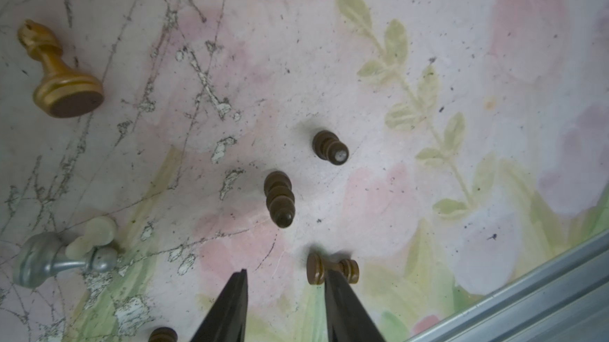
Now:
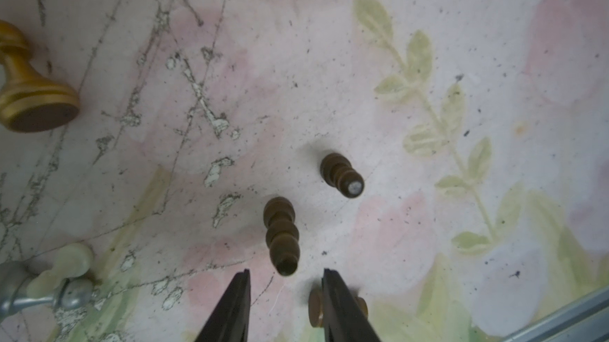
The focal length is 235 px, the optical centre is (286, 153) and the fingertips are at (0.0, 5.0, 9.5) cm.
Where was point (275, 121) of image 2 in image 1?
[271, 103]
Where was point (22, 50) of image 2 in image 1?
[55, 48]
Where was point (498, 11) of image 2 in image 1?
out of view
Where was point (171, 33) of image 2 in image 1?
[179, 29]
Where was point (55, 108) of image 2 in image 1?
[85, 95]
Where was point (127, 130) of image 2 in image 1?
[143, 115]
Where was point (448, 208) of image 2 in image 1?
[428, 177]
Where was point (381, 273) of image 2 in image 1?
[371, 238]
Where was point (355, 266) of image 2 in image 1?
[347, 232]
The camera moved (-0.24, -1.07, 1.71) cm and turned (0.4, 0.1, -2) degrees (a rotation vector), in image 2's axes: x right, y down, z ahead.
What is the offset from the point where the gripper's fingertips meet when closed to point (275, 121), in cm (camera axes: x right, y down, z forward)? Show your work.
Match in image 1: (271, 103)
Lens distortion: small, but non-square pixels can throw off triangulation
Depth ≈ 11.5 cm
Right of the camera = (x − centre x) × depth ÷ focal length = (275 − 286) × 11.5 ÷ 235 = -0.5 cm
Down from the camera = (y − centre y) × depth ÷ focal length = (121 − 153) × 11.5 ÷ 235 = -1.6 cm
From the fingertips = (right, down, depth) − fingertips = (-0.5, -1.6, 11.5) − (0.0, 5.0, 9.5) = (-0.5, -6.6, 2.0) cm
Is that point where the fingertips would close? no
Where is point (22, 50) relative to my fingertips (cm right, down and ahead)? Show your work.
Match in image 1: (55, 48)
Lens distortion: small
Corrected for the turn = (55, 48) rotated by (-0.4, -0.1, 2) degrees = (59, 42)
Parallax in x = 59 − 22 = 37 px
Pixels from centre = 59 − 286 = -227 px
Depth = (focal length × move right − pixels from centre × move ahead) ÷ parallax = (235 × (-0.24) − (-227) × 1.71) ÷ 37 = (-56.4 − (-388.17)) ÷ 37 = 331.77 ÷ 37 = 9.0 cm
Right of the camera ≈ -10.2 cm
Down from the camera ≈ -3.7 cm
From the fingertips = (right, down, depth) − fingertips = (-10.2, -3.7, 9.0) − (0.0, 5.0, 9.5) = (-10.2, -8.7, -0.5) cm
Is that point where the fingertips would close? no
